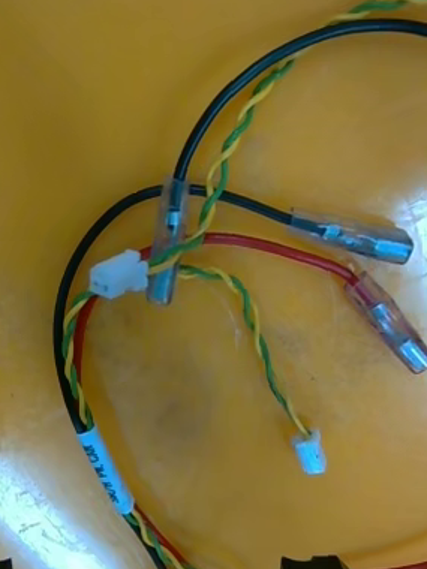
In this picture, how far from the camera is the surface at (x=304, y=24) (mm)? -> The surface at (x=304, y=24) sits about 96 millimetres away.
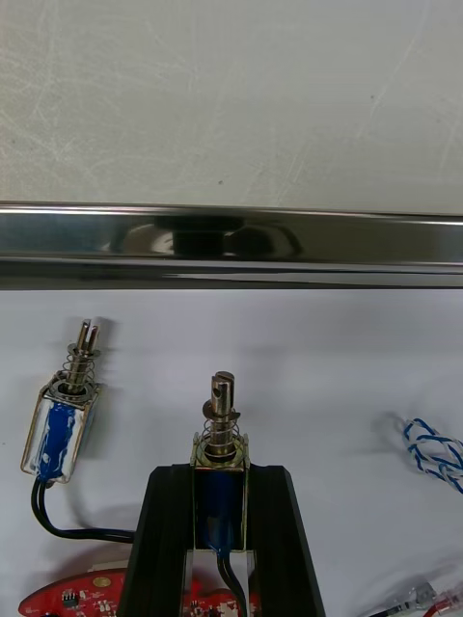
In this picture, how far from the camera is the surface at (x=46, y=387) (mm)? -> The surface at (x=46, y=387) sits about 113 millimetres away.
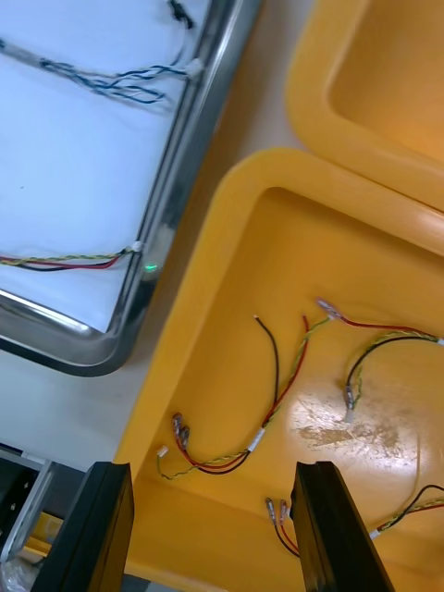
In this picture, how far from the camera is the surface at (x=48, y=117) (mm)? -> The surface at (x=48, y=117) sits about 199 millimetres away.
